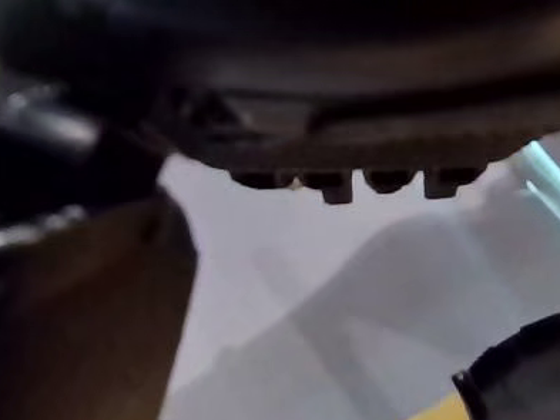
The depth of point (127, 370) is 6cm.
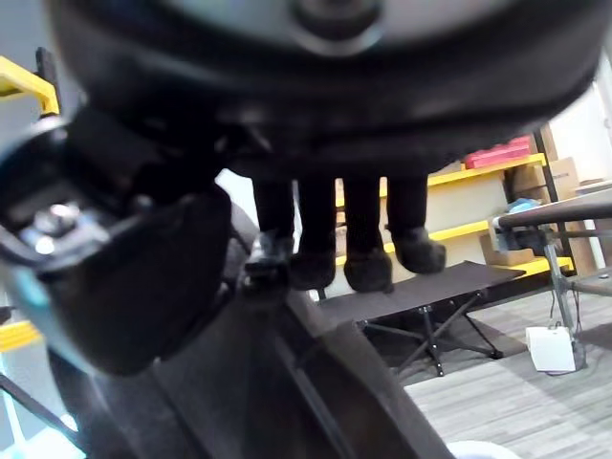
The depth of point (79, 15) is 4cm.
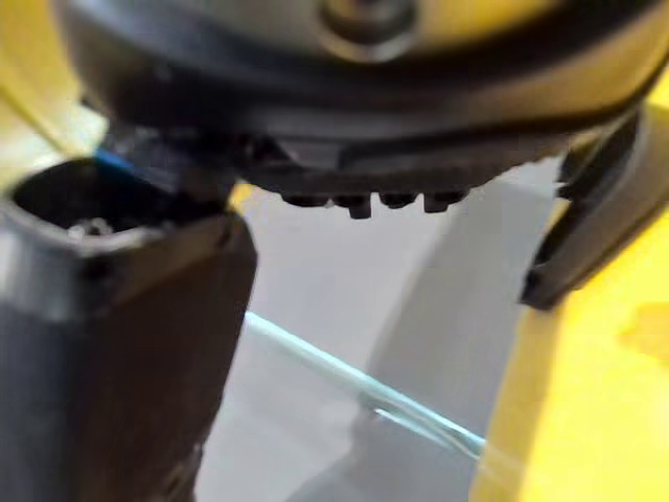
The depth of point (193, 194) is 6cm.
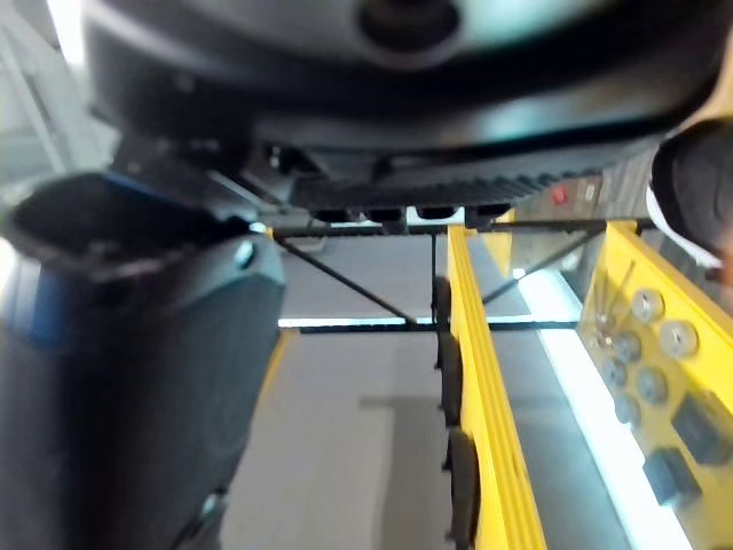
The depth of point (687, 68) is 4cm.
